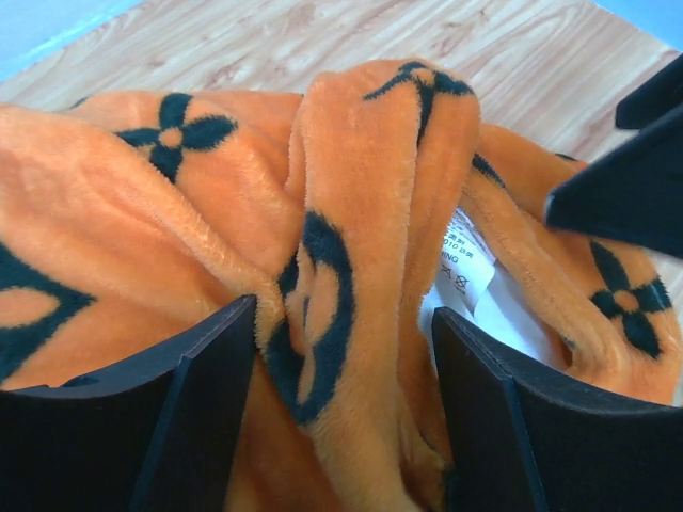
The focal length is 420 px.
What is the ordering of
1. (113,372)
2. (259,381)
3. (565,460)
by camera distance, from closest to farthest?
1. (565,460)
2. (113,372)
3. (259,381)

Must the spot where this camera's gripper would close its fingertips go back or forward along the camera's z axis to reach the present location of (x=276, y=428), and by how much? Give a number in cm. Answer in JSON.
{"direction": "back", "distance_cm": 2.2}

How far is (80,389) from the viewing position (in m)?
0.07

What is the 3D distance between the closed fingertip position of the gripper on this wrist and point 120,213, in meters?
0.09

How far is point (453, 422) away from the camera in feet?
0.39

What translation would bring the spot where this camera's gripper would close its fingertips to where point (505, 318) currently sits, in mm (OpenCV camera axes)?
(58, 3, 2)

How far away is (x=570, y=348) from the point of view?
0.512 ft

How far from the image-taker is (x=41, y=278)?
14.2 cm

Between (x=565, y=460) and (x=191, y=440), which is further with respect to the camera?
(x=191, y=440)

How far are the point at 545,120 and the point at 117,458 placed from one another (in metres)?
0.43

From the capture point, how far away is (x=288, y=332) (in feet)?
0.44

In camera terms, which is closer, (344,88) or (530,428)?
(530,428)

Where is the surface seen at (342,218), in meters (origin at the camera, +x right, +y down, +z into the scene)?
(-0.002, -0.013, 0.128)

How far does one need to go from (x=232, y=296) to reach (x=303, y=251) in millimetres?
31

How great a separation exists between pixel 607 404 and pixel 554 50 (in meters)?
0.47

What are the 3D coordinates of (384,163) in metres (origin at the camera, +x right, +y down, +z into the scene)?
(0.012, -0.030, 0.132)

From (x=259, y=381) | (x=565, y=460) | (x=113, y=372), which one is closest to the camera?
(x=565, y=460)

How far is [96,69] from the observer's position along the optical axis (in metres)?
0.42

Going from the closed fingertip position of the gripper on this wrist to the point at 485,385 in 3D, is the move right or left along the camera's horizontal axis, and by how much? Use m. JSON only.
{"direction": "right", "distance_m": 0.031}

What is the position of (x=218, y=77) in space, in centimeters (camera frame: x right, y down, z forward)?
(-13.0, -18.2, 41.3)

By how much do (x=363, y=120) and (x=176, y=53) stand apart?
0.38 m

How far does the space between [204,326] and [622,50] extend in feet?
1.68

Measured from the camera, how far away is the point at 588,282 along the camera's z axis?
7.14 inches

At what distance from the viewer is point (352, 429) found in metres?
0.11

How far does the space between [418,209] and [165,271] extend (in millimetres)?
88

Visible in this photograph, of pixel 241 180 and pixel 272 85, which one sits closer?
pixel 241 180

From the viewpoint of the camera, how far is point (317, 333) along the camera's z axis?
4.78 inches
